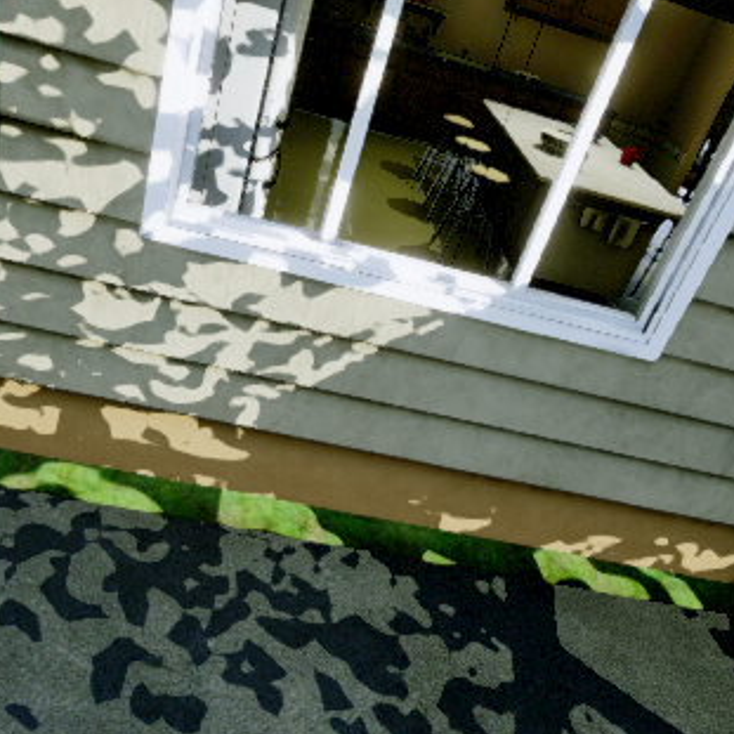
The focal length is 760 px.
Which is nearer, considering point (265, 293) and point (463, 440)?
point (265, 293)

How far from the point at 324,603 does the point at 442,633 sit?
1.54 feet

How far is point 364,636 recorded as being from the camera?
9.14 feet

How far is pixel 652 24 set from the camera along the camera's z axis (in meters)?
7.84

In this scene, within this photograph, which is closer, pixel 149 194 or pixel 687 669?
pixel 149 194

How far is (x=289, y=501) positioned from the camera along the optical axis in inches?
130

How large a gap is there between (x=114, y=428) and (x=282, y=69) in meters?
1.56

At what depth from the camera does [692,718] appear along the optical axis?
2904 mm

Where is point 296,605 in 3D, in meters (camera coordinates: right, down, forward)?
(-0.26, 0.88, 2.81)

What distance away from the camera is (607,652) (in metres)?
3.06

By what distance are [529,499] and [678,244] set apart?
1.28m

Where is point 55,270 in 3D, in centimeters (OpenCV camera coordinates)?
(-109, -34, 266)

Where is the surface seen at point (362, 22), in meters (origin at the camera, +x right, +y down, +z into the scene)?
(-0.04, -3.41, 7.43)

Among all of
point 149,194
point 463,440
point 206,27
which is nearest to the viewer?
point 206,27

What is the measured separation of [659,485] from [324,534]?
1.49 metres

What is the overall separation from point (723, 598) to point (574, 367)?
1.55 m

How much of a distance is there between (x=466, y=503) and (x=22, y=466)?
6.11ft

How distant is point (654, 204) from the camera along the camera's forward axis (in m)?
4.90

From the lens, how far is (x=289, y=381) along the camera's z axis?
2946mm

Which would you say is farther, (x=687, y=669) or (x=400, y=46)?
(x=400, y=46)

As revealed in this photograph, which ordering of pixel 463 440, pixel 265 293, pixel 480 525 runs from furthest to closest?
1. pixel 480 525
2. pixel 463 440
3. pixel 265 293

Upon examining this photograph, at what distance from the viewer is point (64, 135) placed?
2.43 metres

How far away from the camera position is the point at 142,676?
241cm
